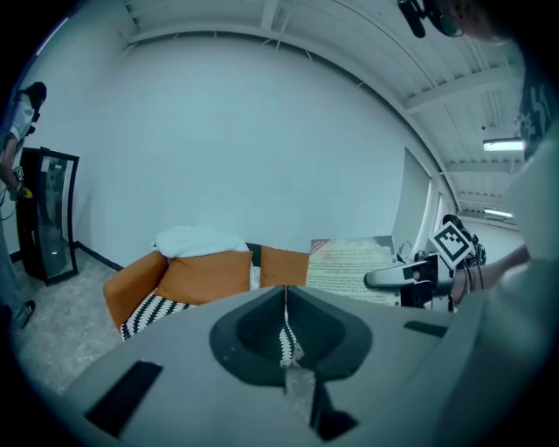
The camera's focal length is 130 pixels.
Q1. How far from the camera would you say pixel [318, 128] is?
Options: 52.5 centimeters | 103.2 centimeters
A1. 103.2 centimeters

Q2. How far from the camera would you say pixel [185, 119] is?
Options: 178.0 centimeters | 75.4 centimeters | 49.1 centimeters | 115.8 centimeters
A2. 75.4 centimeters

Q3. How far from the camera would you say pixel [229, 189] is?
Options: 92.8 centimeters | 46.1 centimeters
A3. 92.8 centimeters

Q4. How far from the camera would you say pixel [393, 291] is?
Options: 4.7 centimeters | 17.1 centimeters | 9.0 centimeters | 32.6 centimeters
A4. 17.1 centimeters

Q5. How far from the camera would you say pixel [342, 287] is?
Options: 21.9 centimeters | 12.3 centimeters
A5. 21.9 centimeters

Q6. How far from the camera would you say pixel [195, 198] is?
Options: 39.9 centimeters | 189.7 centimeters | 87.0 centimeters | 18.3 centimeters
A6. 87.0 centimeters

